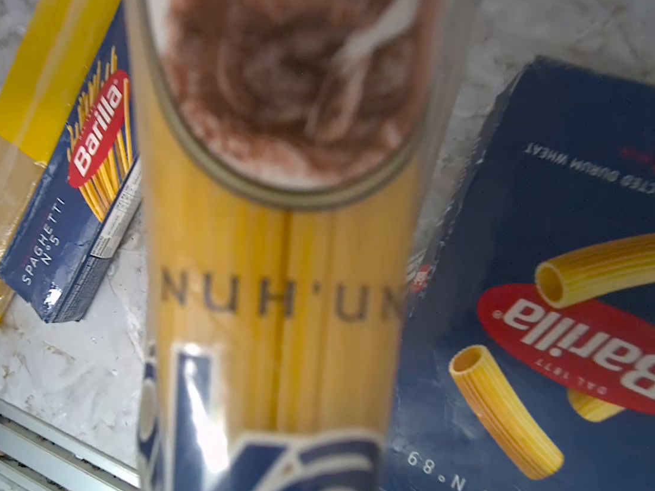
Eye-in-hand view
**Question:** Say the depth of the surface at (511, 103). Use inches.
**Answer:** 7.8in

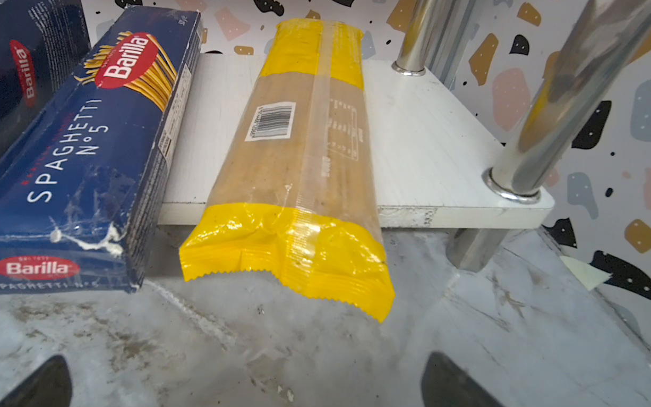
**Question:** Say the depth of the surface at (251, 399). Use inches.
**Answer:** 7.3in

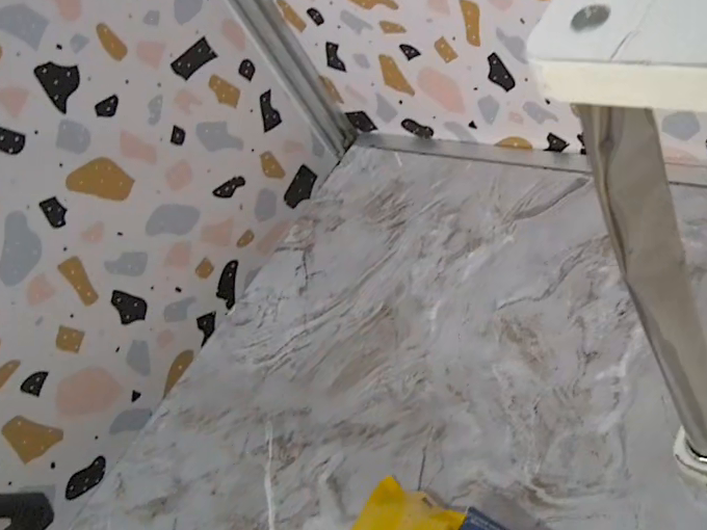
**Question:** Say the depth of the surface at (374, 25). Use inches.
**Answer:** 31.1in

